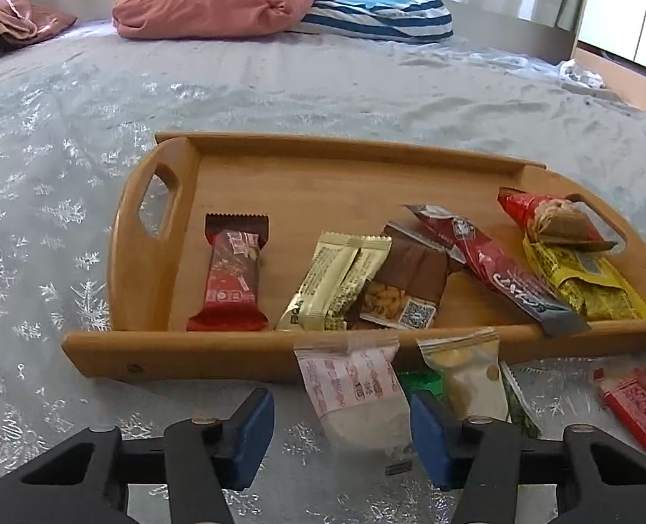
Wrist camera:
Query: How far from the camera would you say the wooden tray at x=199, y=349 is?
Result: 0.18 m
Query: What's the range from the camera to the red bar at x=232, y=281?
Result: 0.22 m
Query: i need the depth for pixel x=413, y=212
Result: 0.30 m
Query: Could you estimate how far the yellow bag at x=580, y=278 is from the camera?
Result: 0.25 m
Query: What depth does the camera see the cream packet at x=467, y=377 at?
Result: 0.16 m
